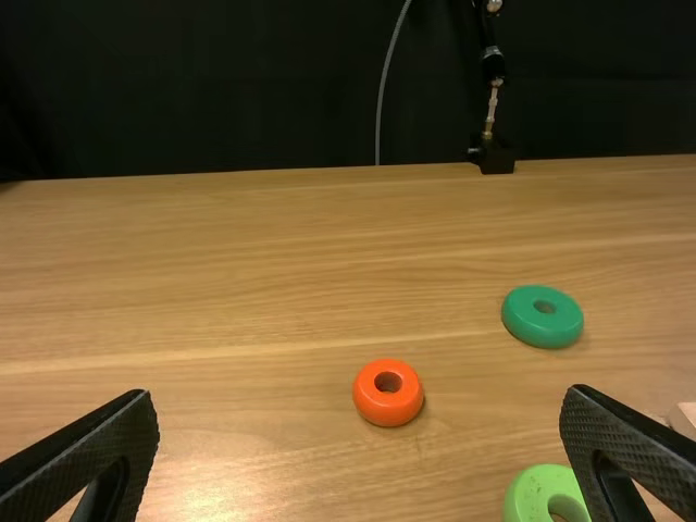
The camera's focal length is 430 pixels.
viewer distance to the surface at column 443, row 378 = 28.6 cm.
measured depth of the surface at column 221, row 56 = 60.5 cm.
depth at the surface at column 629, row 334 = 32.1 cm.
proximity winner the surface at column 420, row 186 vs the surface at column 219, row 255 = The surface at column 219, row 255.
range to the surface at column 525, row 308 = 31.7 cm.
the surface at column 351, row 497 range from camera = 21.9 cm.
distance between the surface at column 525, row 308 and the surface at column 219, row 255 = 27.9 cm.
